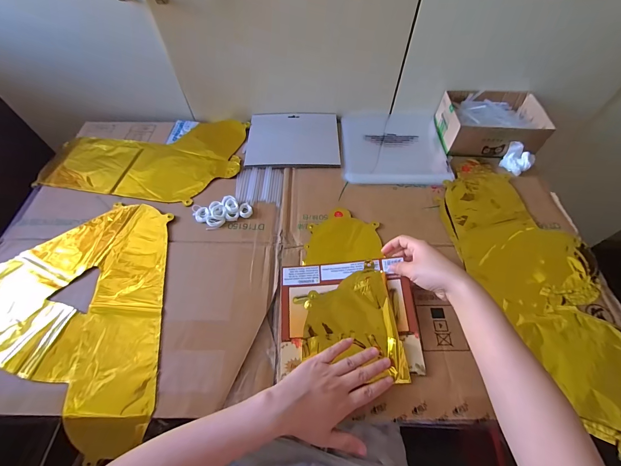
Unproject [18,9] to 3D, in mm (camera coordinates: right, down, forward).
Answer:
(-725, -554, 711)

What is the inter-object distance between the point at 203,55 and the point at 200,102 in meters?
0.10

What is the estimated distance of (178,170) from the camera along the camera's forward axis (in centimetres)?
57.3

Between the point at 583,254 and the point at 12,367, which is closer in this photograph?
the point at 12,367

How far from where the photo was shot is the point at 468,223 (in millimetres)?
506

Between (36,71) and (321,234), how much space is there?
3.231 feet

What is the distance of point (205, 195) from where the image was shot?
541 mm

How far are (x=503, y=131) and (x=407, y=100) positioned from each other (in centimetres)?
21.0

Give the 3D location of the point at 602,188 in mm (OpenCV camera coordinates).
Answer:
(1108, -169, 1086)

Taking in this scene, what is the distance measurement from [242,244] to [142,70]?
100.7 cm

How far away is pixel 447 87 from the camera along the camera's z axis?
0.64m

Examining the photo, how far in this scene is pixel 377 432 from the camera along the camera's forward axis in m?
0.51

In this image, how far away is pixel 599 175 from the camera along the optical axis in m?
1.09

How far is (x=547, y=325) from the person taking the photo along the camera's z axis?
1.371 ft

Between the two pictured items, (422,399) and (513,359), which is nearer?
(513,359)

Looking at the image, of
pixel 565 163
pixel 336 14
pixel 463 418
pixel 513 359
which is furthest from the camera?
pixel 565 163

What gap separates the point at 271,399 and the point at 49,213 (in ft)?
1.75

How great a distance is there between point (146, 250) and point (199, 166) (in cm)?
20.0

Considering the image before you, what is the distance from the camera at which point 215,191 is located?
54.5cm

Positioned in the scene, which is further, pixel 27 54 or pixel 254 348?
pixel 27 54

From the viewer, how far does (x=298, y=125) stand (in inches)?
25.56

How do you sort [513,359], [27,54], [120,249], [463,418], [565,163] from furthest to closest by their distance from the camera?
[565,163] > [27,54] > [120,249] > [463,418] > [513,359]

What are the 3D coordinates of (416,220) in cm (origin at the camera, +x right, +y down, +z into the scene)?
(18.9, -2.3, 51.2)
